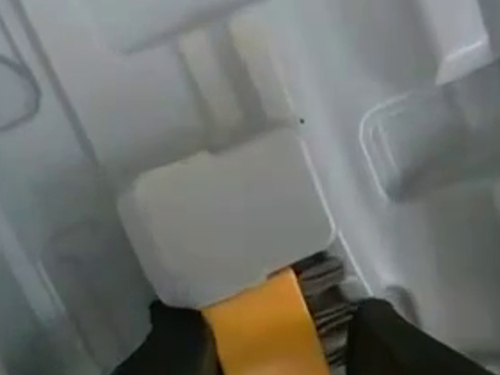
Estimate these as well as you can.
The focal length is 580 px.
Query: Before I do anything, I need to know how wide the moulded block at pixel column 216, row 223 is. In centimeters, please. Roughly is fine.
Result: ~3 centimeters
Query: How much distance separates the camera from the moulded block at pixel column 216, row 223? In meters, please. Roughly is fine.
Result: ~0.09 meters
